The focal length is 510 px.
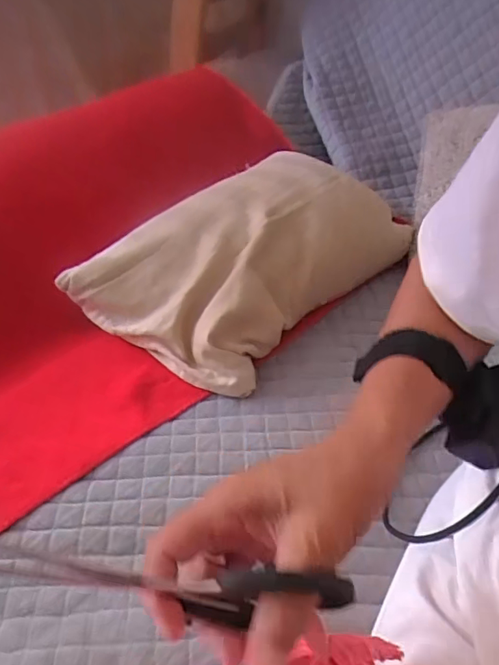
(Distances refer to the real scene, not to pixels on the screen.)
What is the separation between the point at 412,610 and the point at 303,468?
15.3 cm

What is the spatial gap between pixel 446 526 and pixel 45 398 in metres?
0.43

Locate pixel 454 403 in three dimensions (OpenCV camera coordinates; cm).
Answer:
(12.9, 4.5, 32.1)

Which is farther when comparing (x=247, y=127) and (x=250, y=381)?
(x=247, y=127)

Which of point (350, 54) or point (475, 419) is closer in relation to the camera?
point (475, 419)

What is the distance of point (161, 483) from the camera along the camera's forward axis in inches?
17.77

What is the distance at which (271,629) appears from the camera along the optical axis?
0.21 metres

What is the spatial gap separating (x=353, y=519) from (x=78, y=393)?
0.41m

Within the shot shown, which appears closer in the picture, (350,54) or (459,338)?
(459,338)

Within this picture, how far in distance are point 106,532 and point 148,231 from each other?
36.1 centimetres

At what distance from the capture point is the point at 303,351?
57.6cm

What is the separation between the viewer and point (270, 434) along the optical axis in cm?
49.3

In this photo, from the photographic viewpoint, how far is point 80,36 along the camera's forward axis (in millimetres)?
997

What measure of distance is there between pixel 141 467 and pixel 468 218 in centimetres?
33.8

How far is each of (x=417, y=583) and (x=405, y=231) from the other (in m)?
0.50

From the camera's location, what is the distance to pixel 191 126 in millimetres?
893

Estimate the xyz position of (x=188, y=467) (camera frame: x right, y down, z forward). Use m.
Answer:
(-0.055, 0.123, 0.462)

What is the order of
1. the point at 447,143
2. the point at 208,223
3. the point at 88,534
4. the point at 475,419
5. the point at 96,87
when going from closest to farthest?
the point at 475,419 < the point at 88,534 < the point at 208,223 < the point at 447,143 < the point at 96,87

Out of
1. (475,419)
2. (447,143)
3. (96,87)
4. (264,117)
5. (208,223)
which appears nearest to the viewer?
(475,419)

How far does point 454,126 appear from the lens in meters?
0.72

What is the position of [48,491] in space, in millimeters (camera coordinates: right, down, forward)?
(-175, 139, 445)

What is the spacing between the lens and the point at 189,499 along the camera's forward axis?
441 millimetres

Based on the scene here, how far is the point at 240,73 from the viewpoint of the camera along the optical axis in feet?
3.04
